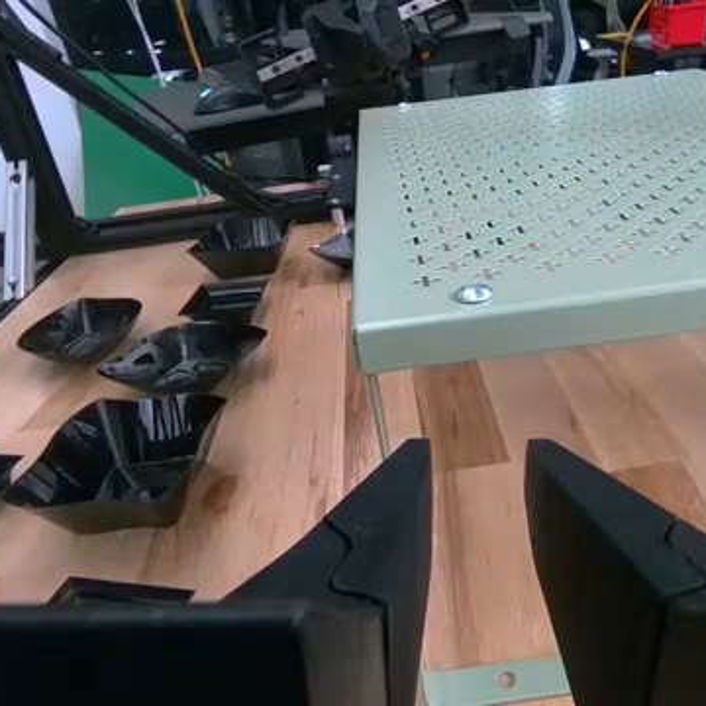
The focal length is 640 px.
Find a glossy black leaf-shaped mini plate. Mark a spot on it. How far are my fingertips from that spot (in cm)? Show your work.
Where the fingertips would meet: at (487, 461), depth: about 10.9 cm
Glossy black leaf-shaped mini plate: at (81, 332), depth: about 50.1 cm
Forward = object depth - fingertip depth = 50.1 - 10.9 = 39.2 cm
Right of the fingertips: about -28.4 cm
Down from the fingertips: about -3.5 cm
Distance = sqrt(forward^2 + right^2 + down^2) = sqrt(39.2^2 + (-28.4)^2 + (-3.5)^2) = 48.5 cm
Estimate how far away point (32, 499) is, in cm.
30.2
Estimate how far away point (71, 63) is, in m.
0.69
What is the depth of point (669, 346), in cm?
41.3
